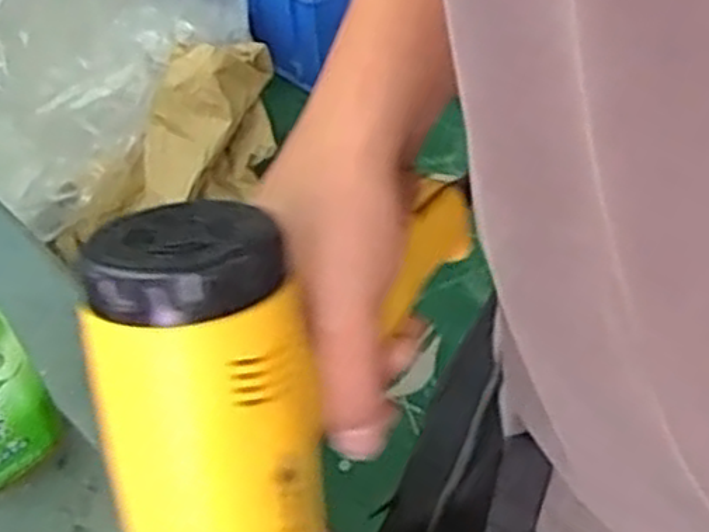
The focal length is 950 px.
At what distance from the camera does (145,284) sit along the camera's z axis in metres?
0.29

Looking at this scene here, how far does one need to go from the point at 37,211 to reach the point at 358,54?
1.35 meters

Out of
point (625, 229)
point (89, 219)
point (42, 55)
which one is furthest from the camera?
point (42, 55)

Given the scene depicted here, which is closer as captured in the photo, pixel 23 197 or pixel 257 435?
pixel 257 435

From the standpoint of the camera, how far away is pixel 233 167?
1570 millimetres

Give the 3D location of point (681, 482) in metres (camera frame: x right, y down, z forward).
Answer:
(0.104, 0.069, 0.308)

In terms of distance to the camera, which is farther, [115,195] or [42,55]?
[42,55]

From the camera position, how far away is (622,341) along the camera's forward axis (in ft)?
0.97

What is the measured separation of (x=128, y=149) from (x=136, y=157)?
20mm

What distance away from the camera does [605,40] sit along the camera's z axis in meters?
0.23

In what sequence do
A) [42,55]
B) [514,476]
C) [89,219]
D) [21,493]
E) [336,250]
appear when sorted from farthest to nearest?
1. [42,55]
2. [89,219]
3. [21,493]
4. [514,476]
5. [336,250]

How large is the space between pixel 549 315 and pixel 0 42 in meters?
1.59

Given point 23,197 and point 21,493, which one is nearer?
point 21,493

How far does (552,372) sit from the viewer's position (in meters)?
0.33

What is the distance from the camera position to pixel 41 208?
1608 mm

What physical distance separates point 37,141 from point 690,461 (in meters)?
1.52

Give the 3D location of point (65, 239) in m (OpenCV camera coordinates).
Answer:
(-0.481, -0.045, 1.567)

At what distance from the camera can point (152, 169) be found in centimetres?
150.6

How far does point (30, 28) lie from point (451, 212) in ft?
5.03

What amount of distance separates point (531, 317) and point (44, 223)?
4.534ft

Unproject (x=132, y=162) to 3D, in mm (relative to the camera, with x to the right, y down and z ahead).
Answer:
(-376, -176, 1597)

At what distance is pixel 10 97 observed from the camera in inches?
68.28

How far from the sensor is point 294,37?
6.308 ft
